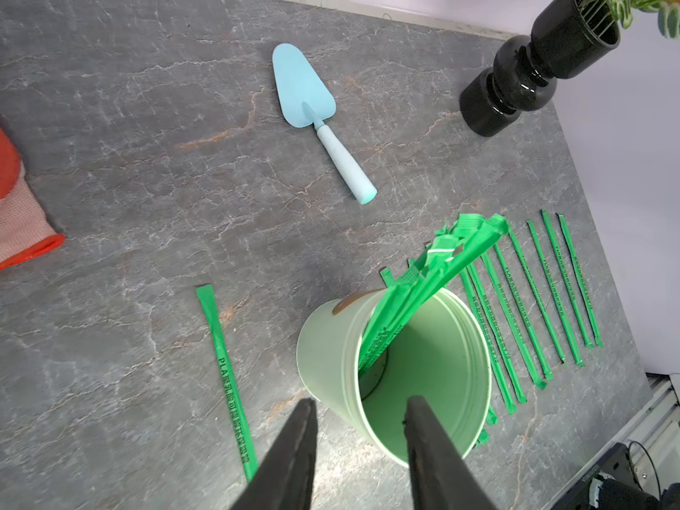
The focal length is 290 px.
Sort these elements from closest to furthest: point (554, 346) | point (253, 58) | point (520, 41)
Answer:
point (253, 58), point (520, 41), point (554, 346)

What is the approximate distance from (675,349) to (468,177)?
529 millimetres

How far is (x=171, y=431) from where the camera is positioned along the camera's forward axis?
0.844 feet

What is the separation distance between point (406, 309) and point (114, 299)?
25.3 centimetres

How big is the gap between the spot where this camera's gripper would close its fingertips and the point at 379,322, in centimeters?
8.1

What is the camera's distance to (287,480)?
0.063 m

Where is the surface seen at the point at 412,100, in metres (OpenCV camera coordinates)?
(0.112, -0.223, 0.432)

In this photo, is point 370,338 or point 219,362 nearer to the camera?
point 370,338

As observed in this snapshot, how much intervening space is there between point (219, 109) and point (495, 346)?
1.488 feet

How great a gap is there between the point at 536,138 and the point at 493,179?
166mm

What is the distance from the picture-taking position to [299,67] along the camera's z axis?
1.158 feet

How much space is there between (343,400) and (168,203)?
24.2cm

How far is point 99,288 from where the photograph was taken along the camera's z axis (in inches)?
10.23

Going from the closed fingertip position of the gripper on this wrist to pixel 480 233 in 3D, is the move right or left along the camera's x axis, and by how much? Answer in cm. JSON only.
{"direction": "right", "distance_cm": 6.3}

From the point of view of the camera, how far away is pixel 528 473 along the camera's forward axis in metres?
0.376

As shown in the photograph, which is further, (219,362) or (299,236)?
(299,236)

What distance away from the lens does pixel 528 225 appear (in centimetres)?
47.2

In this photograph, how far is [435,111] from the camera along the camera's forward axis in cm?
44.5

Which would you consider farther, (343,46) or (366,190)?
(343,46)

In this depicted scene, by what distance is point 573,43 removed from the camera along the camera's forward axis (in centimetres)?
31.5

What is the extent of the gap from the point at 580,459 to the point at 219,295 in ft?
1.818

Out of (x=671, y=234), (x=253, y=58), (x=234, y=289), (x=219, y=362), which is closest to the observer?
(x=219, y=362)

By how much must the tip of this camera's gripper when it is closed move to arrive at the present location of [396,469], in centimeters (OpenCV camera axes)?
(5.8, 17.2, 22.1)

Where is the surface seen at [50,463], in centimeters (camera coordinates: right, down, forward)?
(-21.6, 14.6, 23.0)

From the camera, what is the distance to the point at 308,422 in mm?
82

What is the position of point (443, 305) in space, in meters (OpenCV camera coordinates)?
(0.076, 0.034, 0.204)

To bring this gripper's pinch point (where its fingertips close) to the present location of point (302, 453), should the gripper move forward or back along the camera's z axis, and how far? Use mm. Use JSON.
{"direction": "back", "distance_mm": 22}
